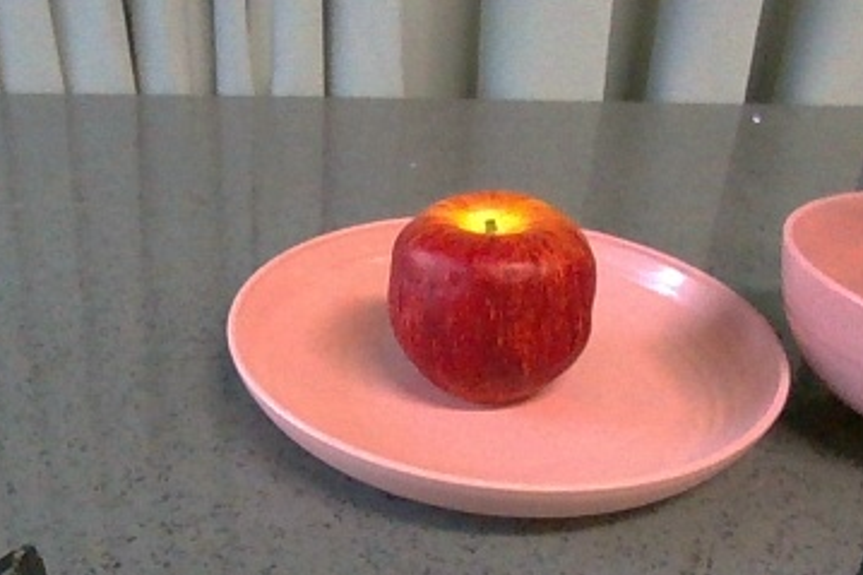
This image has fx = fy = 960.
Hey, how wide's the apple? Use m.
Answer: 0.067 m
Which of the apple and the shallow pink plate @ (674, 390) is the camera farther from?
Answer: The shallow pink plate
